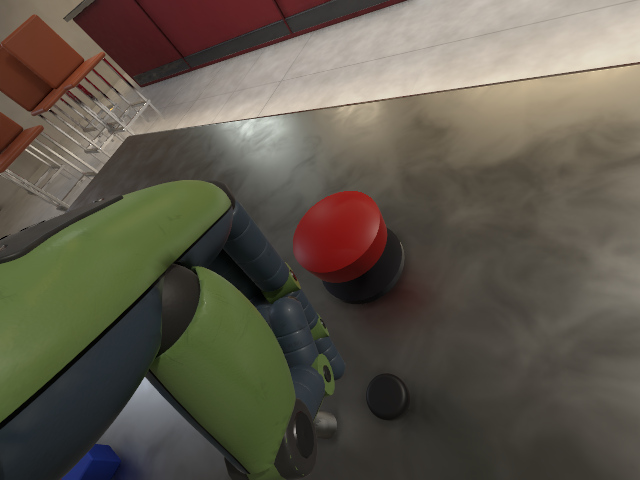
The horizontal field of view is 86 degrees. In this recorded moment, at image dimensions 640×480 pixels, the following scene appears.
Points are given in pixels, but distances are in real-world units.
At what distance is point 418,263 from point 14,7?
23.653 feet

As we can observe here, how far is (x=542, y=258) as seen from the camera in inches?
10.75

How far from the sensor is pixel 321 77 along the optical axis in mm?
2367

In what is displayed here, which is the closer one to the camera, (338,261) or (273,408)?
(273,408)

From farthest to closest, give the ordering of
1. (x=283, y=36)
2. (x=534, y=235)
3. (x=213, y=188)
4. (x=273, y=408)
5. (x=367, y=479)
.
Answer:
1. (x=283, y=36)
2. (x=534, y=235)
3. (x=367, y=479)
4. (x=213, y=188)
5. (x=273, y=408)

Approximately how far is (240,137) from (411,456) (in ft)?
1.90

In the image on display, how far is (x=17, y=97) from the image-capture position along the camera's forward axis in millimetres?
2949

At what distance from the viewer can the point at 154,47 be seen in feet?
12.90

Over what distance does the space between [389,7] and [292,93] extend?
3.015 ft

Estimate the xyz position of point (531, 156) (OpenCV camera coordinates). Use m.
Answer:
(0.202, -0.080, 0.327)

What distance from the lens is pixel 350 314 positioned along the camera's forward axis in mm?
331

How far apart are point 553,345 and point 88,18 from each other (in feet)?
17.75

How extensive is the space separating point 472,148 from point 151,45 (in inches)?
182.98

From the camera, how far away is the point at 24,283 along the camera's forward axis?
0.175 feet

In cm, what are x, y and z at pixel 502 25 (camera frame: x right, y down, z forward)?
(91.8, -107.9, 171.9)

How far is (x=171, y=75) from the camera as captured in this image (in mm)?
4264

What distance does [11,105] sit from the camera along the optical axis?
4.99m

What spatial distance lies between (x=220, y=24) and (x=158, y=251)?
385.5 centimetres

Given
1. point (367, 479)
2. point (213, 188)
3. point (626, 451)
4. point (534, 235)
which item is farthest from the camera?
point (534, 235)

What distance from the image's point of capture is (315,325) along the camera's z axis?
17.3 centimetres

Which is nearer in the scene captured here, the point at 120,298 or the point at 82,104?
the point at 120,298

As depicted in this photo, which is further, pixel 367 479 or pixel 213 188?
pixel 367 479

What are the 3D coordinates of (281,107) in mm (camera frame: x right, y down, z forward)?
(-272, -938, 2418)
